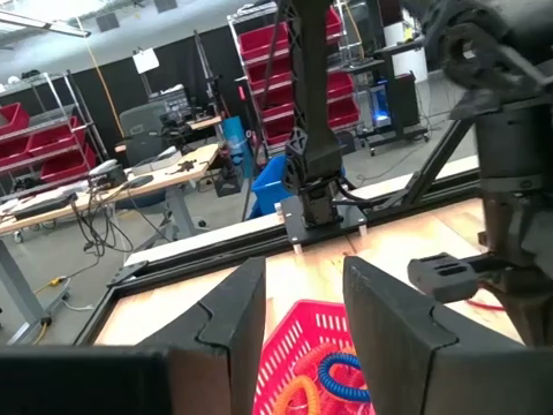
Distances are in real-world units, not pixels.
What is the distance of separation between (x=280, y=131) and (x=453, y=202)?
126.45 inches

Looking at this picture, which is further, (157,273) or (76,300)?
(76,300)

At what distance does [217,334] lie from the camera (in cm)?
6.2

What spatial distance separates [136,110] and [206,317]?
2959 mm

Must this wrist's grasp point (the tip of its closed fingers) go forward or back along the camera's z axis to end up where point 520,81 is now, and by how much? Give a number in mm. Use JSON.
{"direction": "forward", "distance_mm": 118}

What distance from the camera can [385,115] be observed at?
139.62 inches

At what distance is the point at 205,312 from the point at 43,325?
2756 mm

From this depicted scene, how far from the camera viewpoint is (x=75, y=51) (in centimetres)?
390.2

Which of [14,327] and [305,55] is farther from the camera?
[14,327]

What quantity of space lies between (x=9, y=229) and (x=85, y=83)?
2621 mm

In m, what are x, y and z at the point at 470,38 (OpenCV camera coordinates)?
(0.127, -0.110, 0.244)

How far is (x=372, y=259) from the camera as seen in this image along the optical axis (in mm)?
512

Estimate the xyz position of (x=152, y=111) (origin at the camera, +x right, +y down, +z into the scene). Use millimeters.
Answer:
(-860, -667, 2579)

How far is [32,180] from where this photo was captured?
3.703m

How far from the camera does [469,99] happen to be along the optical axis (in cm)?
27.8

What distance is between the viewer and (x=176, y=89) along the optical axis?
3.664 m

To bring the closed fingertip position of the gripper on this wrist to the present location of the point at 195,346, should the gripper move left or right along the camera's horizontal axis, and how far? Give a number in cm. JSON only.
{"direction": "left", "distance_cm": 2.2}

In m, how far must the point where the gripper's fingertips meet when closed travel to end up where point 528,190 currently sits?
0.222

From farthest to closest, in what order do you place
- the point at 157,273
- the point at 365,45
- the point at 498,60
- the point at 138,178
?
the point at 365,45 > the point at 138,178 > the point at 157,273 > the point at 498,60

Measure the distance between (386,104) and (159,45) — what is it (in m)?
2.405

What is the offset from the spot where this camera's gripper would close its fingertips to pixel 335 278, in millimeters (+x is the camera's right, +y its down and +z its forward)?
(70, 74, 386)

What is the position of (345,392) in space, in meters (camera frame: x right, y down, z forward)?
(0.053, 0.144, 0.289)

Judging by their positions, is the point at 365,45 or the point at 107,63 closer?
the point at 365,45

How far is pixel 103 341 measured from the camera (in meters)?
0.508

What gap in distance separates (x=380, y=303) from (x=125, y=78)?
4287mm

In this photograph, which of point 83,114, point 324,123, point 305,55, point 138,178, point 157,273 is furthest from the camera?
point 83,114

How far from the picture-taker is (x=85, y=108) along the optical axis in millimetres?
3854
